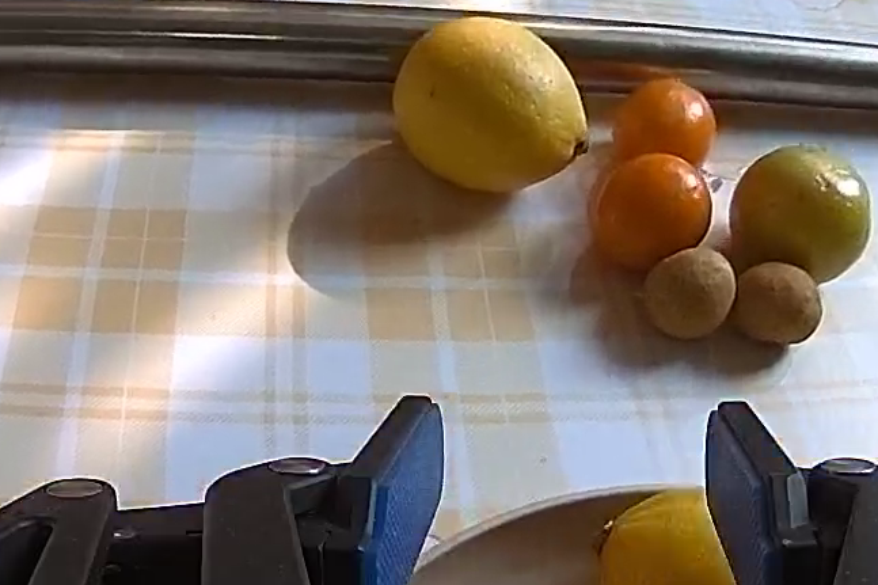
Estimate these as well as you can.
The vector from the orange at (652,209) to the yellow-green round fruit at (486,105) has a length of 6.1cm.
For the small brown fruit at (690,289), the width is 2.8cm.
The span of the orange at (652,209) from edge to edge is 4.0cm.
